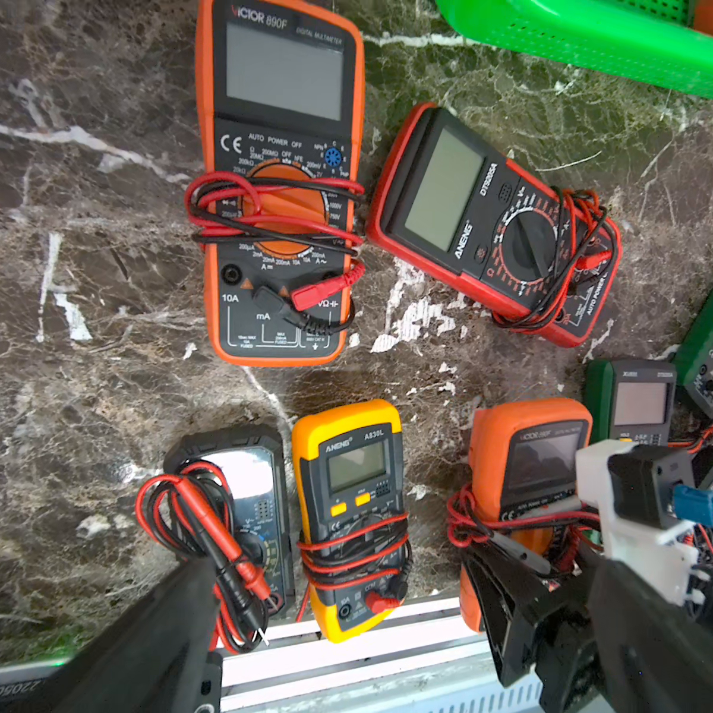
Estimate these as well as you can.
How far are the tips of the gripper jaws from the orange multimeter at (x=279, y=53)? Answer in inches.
About 8.7 in.
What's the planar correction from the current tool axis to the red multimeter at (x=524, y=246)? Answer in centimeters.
Right by 8.2 cm, then up by 2.8 cm.
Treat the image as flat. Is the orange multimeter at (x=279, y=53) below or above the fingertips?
Above.
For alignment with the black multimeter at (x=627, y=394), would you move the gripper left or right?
Right.
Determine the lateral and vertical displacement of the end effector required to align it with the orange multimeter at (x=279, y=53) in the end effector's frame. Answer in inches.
Left by 2.4 in, then up by 4.9 in.
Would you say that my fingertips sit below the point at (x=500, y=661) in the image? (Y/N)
N.
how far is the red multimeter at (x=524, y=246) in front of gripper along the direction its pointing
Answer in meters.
About 0.211 m.
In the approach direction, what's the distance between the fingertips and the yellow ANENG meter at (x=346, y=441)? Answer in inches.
About 5.2 in.
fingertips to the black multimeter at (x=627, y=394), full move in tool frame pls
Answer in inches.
Right by 7.5 in, then down by 3.7 in, then forward by 8.9 in.
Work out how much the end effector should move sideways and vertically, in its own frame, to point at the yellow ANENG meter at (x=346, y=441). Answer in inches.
Left by 1.4 in, then down by 2.6 in.
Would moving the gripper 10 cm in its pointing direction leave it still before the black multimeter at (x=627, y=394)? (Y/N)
Y.
